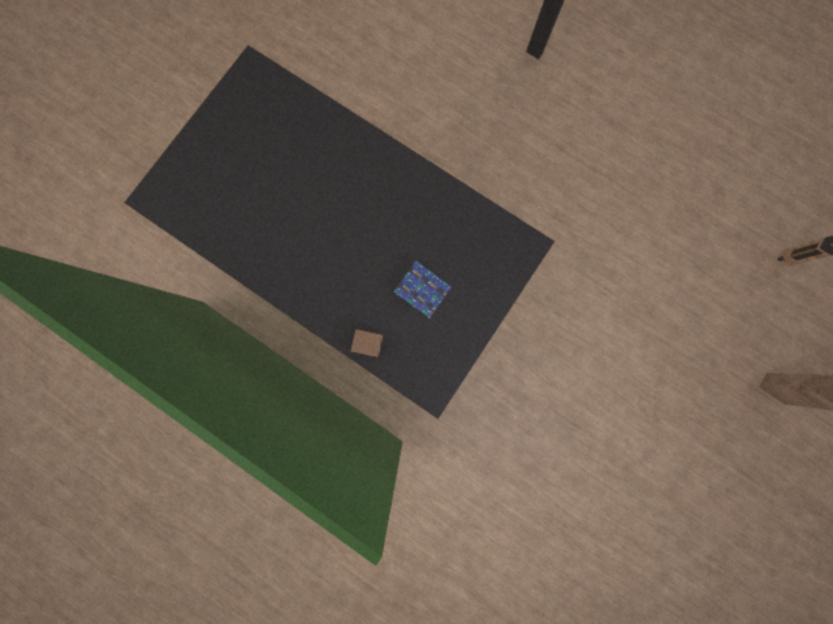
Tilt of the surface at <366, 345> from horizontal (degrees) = 0
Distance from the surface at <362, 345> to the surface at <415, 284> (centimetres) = 22.7
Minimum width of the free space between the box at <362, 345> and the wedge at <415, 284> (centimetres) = 11.7
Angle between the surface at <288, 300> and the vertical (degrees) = 90
